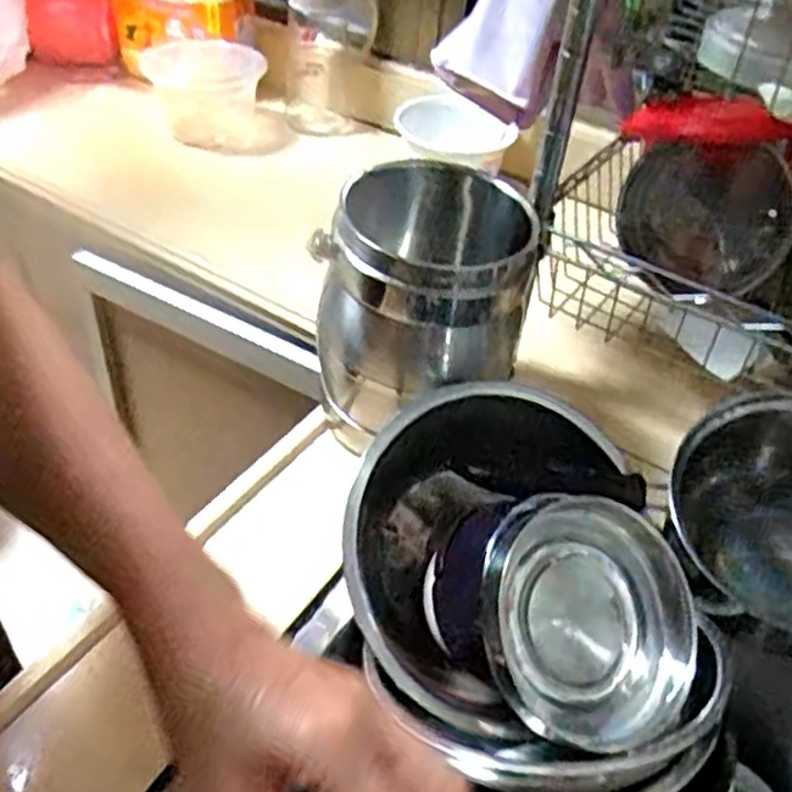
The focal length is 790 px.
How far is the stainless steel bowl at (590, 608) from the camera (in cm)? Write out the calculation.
Opposite edges: (588, 496), (588, 752)
Actual size: about 14.6 cm
Size in pixels = 752 - 496 = 256 px
Distance from the camera = focal length * actual size / size in pixels = 790 * 14.6 / 256 = 45.1 cm
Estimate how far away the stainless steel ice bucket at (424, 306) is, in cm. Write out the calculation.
Opposite edges: (364, 170), (364, 446)
Actual size: about 19.5 cm
Size in pixels = 446 - 170 = 276 px
Distance from the camera = focal length * actual size / size in pixels = 790 * 19.5 / 276 = 55.8 cm
